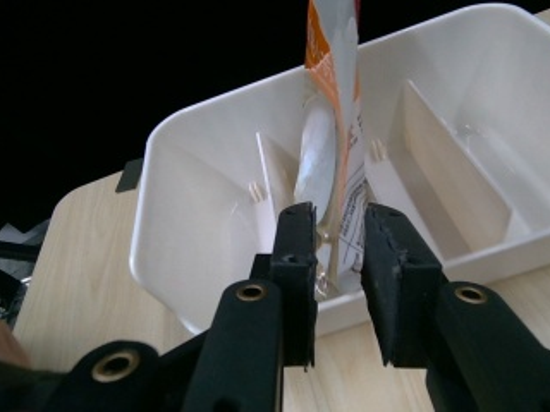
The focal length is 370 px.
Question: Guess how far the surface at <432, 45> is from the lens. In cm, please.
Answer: 23.3 cm

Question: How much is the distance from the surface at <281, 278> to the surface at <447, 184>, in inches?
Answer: 7.3 in

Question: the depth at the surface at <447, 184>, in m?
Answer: 0.225 m

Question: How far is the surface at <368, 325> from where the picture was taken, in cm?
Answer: 21.2 cm

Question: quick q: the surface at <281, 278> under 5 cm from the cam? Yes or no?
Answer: no

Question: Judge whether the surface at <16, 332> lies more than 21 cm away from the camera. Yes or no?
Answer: yes

